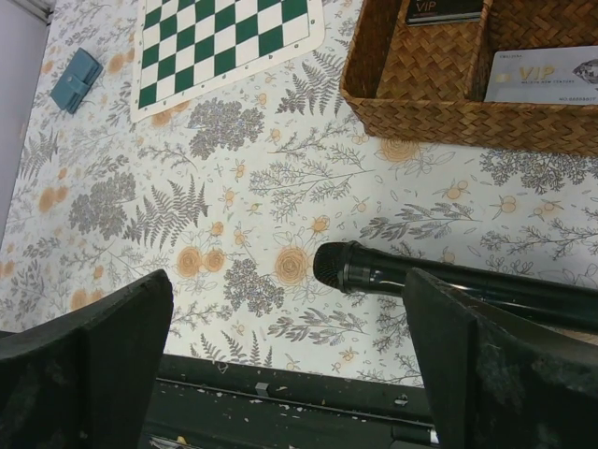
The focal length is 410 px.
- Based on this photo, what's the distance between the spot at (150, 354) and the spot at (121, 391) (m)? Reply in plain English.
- Approximately 0.022 metres.
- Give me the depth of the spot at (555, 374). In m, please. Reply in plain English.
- Roughly 0.066 metres from the viewpoint.
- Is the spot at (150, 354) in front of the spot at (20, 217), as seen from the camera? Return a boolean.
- True
